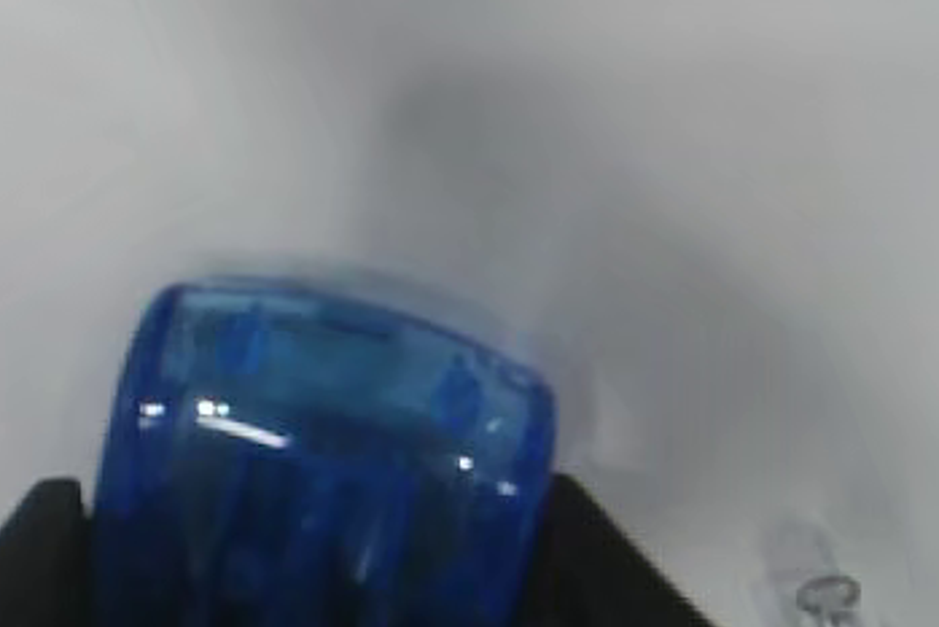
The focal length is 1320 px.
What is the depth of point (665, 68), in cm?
11.4
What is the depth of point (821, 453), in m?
0.12
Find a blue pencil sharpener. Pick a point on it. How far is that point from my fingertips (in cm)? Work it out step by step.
Where the fingertips would meet: pixel (294, 515), depth: about 12.1 cm
Blue pencil sharpener: pixel (329, 464), depth: about 10.4 cm
Ahead = object depth - fingertip depth = 10.4 - 12.1 = -1.7 cm
Right of the fingertips: about 0.3 cm
Down from the fingertips: about -0.8 cm
Distance = sqrt(ahead^2 + right^2 + down^2) = sqrt((-1.7)^2 + 0.3^2 + (-0.8)^2) = 1.9 cm
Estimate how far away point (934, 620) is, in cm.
12.0
